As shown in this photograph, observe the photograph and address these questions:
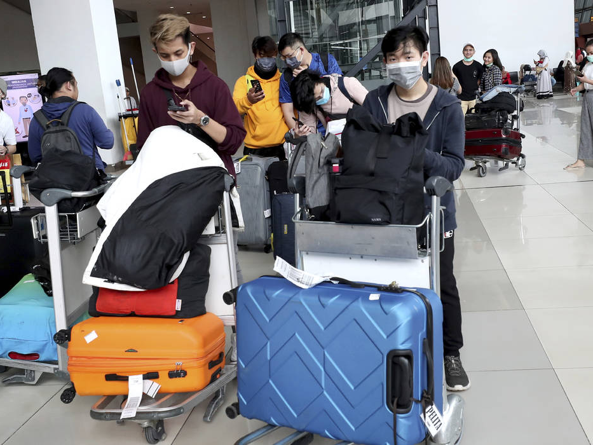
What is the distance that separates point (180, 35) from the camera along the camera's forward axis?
250 centimetres

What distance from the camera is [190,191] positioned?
2.26 meters

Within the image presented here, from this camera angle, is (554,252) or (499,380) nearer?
(499,380)

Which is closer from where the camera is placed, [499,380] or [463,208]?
[499,380]

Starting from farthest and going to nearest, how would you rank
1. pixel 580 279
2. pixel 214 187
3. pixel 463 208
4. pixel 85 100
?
pixel 85 100
pixel 463 208
pixel 580 279
pixel 214 187

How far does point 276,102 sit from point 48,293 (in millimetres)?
2471

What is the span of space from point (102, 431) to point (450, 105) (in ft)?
6.01

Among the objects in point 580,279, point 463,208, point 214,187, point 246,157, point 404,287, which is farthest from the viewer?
point 463,208

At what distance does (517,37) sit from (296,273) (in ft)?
79.1

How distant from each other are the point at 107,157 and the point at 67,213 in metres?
7.57

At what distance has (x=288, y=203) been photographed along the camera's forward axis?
4031mm

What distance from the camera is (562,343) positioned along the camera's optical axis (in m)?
2.86

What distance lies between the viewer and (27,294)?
2.78 m

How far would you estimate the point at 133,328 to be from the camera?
2.21 metres

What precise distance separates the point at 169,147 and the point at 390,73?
0.87m

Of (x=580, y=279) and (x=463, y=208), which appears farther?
(x=463, y=208)

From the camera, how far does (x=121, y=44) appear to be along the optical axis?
964 inches

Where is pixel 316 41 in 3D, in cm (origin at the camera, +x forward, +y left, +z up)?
(989, -33, 294)

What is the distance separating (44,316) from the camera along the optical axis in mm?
2661

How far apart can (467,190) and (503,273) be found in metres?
2.98

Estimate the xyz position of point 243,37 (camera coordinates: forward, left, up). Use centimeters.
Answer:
(1755, 152, 533)

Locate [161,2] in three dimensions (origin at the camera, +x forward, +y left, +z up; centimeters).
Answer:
(1798, 399, 651)

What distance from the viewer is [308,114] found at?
3811 mm
